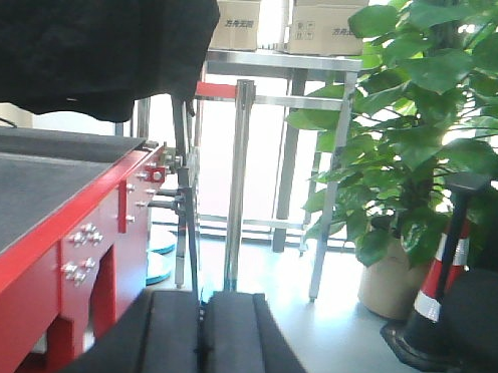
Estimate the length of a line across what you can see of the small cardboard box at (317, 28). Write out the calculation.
Actual size ≈ 20.2 cm
Edge pixels: (291, 28), (350, 30)
Size in the image = √((350 − 291)² + (30 − 28)²) = 59 px
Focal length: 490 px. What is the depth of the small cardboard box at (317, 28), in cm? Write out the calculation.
Distance from the camera = focal length × actual size ÷ size in the image = 490 × 20.2 ÷ 59 = 167.8 cm
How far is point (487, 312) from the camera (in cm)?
106.3
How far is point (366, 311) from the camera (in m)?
1.994
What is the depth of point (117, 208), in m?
0.716
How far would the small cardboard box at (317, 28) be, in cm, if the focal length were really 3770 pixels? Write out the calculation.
Distance from the camera = focal length × actual size ÷ size in the image = 3770 × 20.2 ÷ 59 = 1290.7 cm
